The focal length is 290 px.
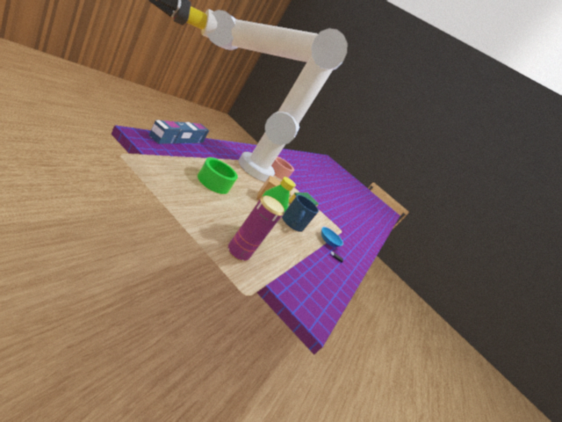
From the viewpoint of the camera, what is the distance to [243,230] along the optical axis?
0.55 m

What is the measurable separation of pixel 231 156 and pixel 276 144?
0.558 ft

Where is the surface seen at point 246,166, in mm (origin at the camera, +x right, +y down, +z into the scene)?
(-114, -146, 954)

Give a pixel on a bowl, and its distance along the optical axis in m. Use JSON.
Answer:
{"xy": [331, 236], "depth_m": 0.936}

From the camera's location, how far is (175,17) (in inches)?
35.53

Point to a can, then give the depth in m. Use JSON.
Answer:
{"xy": [255, 229], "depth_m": 0.537}

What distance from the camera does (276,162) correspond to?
1.10 metres

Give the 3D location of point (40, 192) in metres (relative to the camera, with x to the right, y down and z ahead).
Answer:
(-1.269, -0.095, 1.526)

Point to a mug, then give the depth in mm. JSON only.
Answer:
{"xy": [299, 213], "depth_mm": 810}

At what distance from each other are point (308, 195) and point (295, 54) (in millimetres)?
448

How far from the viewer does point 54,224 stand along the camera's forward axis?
1430mm

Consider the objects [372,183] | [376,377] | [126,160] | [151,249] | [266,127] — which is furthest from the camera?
[372,183]

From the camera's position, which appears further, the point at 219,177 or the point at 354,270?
the point at 354,270

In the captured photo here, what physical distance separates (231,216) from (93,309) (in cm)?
95.5

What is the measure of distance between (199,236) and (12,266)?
1.13 metres

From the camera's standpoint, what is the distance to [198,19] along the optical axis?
2.990 feet

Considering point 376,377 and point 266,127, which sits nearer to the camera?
point 266,127

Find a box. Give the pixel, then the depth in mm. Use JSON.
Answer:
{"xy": [177, 132], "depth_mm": 790}

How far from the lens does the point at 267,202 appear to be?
1.740ft

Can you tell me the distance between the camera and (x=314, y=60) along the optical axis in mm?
814

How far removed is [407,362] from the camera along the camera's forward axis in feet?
7.56
